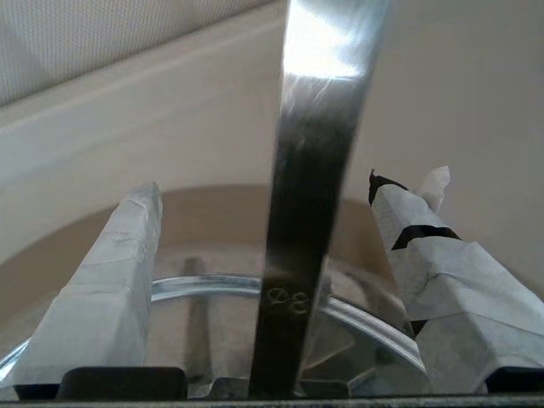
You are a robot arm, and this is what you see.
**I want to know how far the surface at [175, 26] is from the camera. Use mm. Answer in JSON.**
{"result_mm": 187}

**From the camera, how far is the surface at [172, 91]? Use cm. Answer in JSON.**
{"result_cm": 18.6}

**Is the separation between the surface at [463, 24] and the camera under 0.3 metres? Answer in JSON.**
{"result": true}

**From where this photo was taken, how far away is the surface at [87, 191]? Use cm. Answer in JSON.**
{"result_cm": 17.4}

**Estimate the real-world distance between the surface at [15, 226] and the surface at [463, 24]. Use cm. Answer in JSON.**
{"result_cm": 24.8}

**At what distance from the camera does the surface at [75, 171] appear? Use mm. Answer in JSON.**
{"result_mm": 181}

